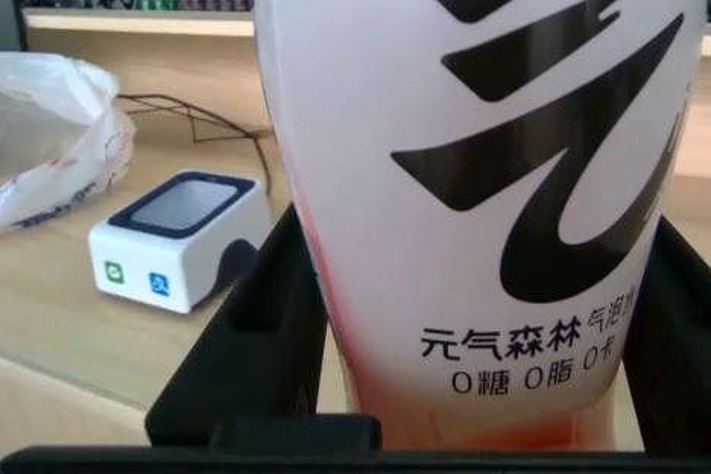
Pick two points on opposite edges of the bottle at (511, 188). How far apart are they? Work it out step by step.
Real size ~ 5.4 cm
Edge pixels: (290, 188), (663, 188)
Size in the image = 663 - 290 = 373 px
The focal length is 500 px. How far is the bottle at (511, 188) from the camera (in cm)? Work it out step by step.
Distance from the camera = focal length * real size / size in the image = 500 * 5.4 / 373 = 7.2 cm
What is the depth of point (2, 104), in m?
0.580
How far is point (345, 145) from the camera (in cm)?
6.3
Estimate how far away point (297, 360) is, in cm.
7.9
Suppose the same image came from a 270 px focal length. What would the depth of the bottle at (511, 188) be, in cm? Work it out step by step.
Distance from the camera = focal length * real size / size in the image = 270 * 5.4 / 373 = 3.9 cm
